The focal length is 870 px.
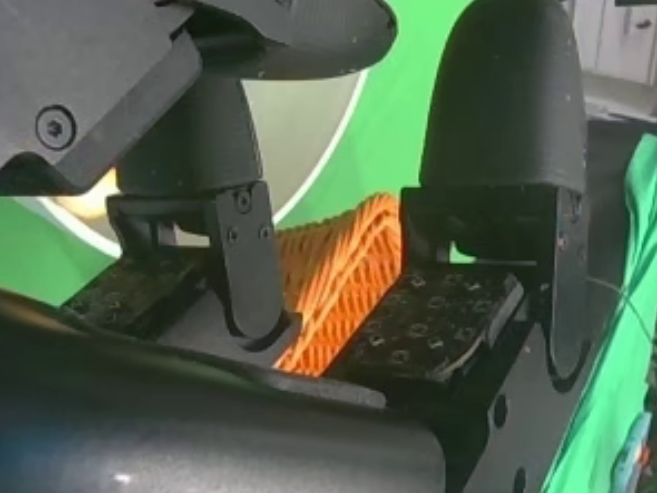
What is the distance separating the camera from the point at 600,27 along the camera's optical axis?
208.9 centimetres

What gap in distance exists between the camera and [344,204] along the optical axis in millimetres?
579

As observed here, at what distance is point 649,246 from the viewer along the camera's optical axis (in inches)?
47.42

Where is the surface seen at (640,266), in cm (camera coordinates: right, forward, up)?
(44.4, 118.9, -2.9)

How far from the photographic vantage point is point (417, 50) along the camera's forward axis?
616 millimetres

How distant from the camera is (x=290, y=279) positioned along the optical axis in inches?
14.78

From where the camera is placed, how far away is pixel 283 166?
35.7 centimetres

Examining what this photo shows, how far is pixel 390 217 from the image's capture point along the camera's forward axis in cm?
43.1

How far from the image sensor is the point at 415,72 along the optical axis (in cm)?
62.3

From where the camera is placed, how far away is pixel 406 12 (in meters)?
0.583
